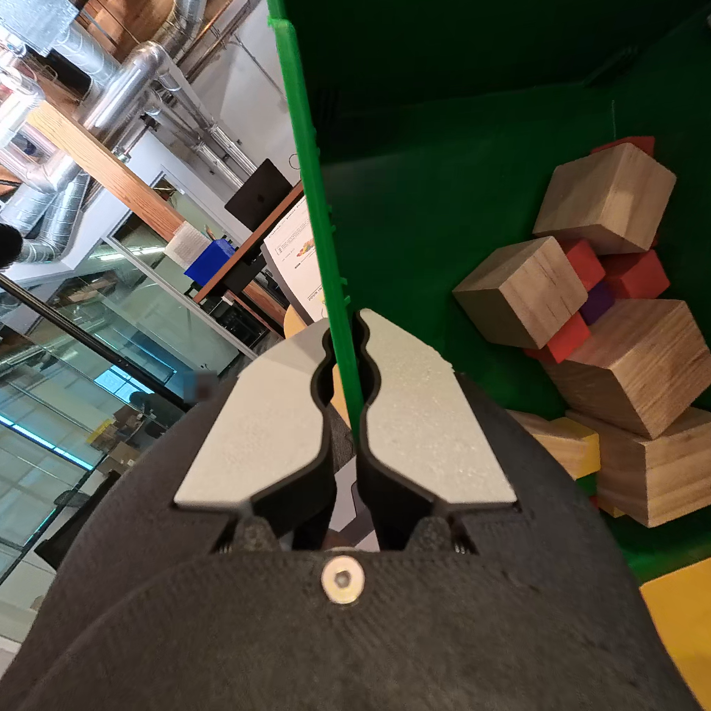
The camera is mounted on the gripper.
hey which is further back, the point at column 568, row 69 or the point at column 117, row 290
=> point at column 117, row 290
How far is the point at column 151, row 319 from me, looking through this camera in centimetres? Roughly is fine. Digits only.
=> 466
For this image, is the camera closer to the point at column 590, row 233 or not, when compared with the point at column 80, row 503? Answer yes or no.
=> Yes.
